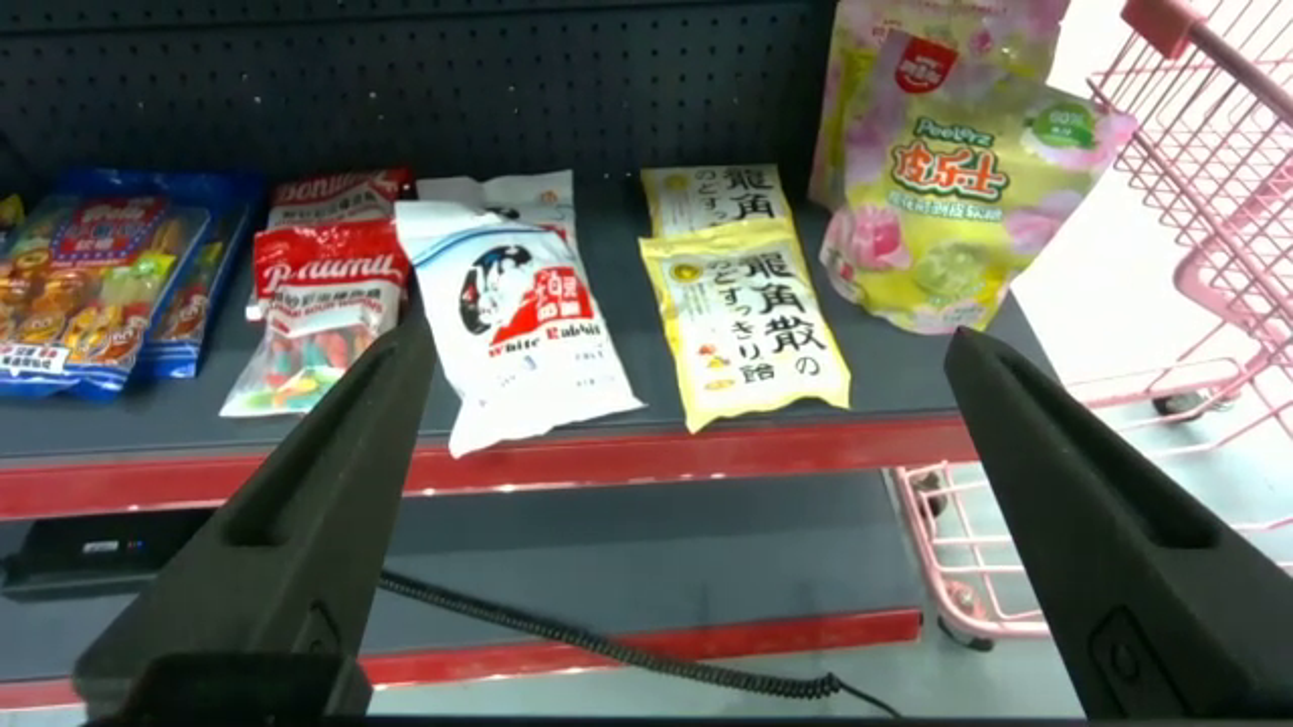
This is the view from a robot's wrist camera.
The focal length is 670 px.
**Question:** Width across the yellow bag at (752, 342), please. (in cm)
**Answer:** About 11.8 cm

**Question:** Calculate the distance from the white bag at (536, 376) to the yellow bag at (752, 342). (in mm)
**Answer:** About 160 mm

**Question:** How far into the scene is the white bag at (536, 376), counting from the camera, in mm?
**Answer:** About 441 mm

